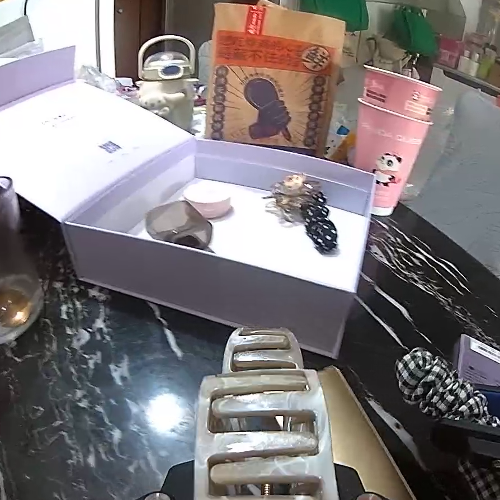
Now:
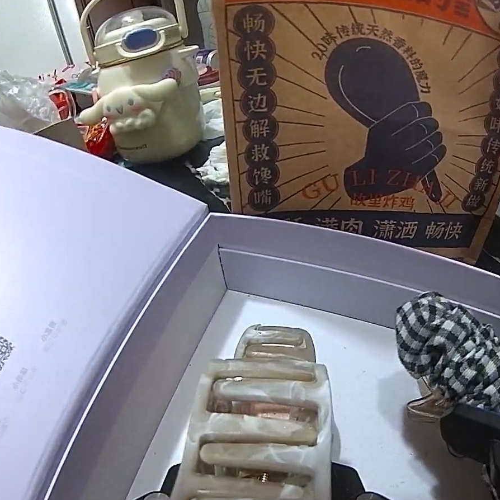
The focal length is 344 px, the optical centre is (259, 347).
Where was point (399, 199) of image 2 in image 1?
[272, 139]
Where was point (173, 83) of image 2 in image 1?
[182, 95]
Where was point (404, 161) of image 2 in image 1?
[273, 123]
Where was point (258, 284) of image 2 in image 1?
[209, 172]
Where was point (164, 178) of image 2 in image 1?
hidden
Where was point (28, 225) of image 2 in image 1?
[127, 124]
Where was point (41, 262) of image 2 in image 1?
[132, 133]
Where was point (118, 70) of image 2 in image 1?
[155, 84]
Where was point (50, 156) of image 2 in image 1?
[133, 107]
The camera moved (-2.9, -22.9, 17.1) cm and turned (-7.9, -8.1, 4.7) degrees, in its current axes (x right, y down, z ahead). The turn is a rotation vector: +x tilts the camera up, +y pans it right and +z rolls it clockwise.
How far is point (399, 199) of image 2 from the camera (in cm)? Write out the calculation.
Match in image 1: (272, 139)
Lens distortion: too large to triangulate
Depth by eye ~ 15.0 cm
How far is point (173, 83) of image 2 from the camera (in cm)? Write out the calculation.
Match in image 1: (182, 95)
Lens distortion: too large to triangulate
Depth by eye ~ 21.1 cm
